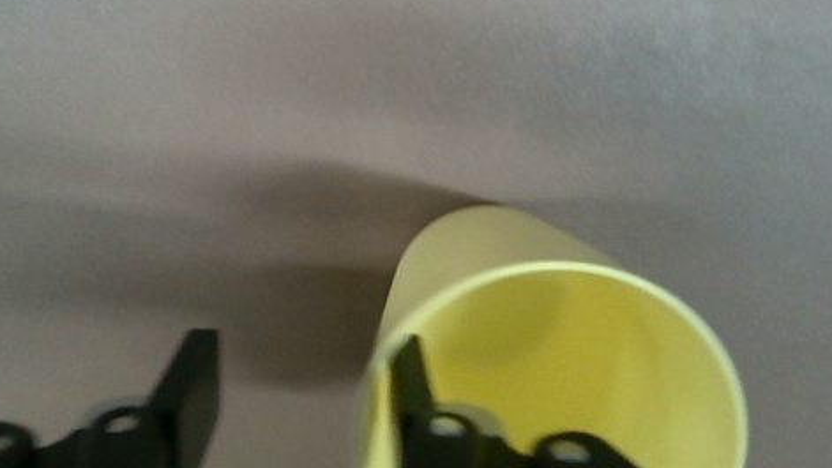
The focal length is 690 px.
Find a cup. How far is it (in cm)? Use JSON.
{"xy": [559, 359], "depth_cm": 19.6}
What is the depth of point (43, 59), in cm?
19.0
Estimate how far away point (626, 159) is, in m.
0.208
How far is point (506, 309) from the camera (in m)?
0.204
